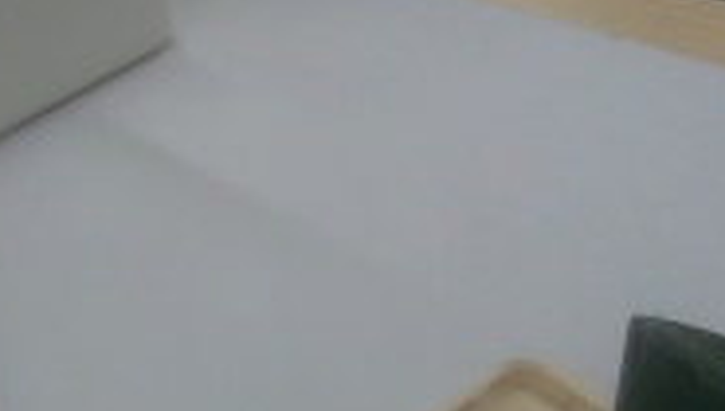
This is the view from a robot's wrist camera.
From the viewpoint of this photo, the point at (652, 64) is 402 millimeters away.
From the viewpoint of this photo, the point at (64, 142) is 379 millimeters away.
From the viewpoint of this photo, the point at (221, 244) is 320 millimeters away.
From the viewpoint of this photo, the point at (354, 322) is 286 millimeters away.
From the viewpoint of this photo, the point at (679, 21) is 472 millimeters away.
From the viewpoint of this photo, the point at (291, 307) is 293 millimeters away.
